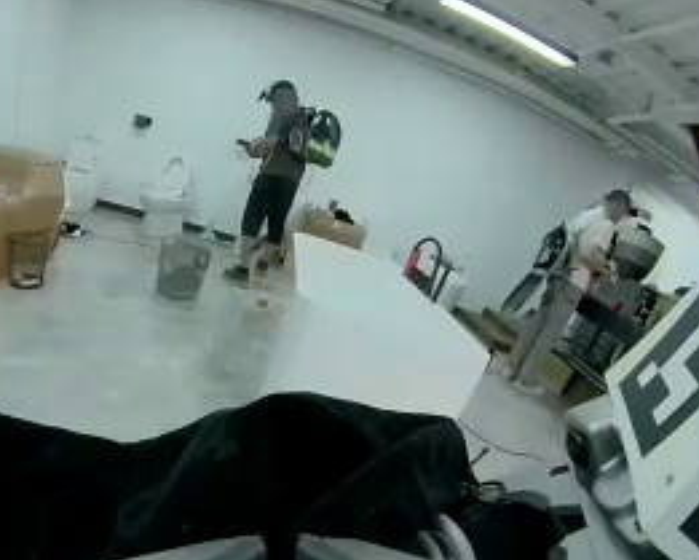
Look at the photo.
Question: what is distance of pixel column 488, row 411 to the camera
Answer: roughly 247 centimeters

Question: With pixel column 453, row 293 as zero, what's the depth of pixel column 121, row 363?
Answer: roughly -269 centimeters

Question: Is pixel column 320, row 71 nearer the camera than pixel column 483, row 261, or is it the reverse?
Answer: pixel column 320, row 71

